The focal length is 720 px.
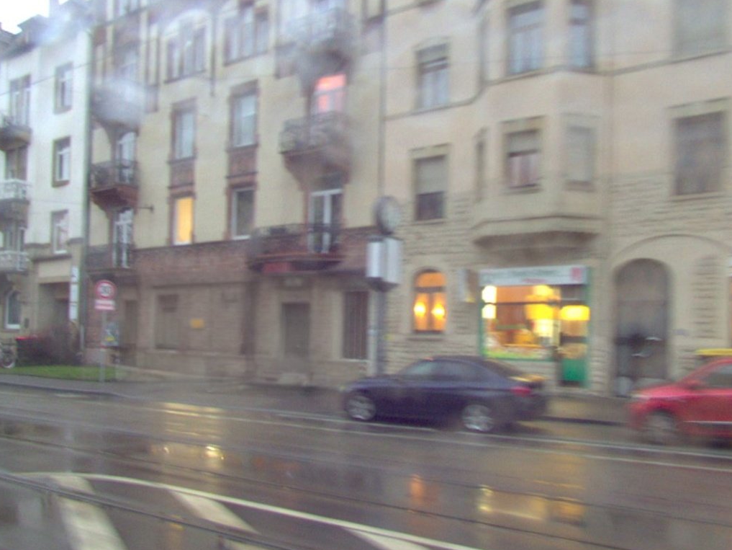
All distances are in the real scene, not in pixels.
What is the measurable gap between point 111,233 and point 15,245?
7.71 meters

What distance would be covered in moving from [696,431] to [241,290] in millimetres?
18130

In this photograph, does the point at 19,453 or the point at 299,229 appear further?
the point at 19,453

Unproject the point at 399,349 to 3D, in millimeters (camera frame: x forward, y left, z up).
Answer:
(22754, -1074, -2297)

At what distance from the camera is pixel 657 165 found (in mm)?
18952

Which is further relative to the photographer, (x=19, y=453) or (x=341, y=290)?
(x=19, y=453)

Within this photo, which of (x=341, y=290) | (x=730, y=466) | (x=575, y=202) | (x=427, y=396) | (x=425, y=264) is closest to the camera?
(x=730, y=466)

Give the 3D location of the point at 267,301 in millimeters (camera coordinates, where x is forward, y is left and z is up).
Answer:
(27135, 3747, -1002)

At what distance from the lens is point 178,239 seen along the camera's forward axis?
1186 inches

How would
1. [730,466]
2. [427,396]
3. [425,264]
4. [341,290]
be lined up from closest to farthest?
[730,466] → [427,396] → [425,264] → [341,290]

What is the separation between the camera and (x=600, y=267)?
19.4m

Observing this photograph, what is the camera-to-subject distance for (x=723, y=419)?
39.7 ft

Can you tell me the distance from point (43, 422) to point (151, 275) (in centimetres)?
1845

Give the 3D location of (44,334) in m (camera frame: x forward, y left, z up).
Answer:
(30.83, 14.11, -2.54)

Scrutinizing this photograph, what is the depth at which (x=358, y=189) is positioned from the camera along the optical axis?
2433 cm

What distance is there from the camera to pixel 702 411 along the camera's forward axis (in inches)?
484

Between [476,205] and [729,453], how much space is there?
10789 mm

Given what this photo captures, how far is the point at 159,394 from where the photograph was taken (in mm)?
20829

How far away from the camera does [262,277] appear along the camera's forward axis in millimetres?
26073

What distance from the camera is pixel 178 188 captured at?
29.7 metres

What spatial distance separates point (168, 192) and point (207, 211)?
264cm

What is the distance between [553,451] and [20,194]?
3196 cm
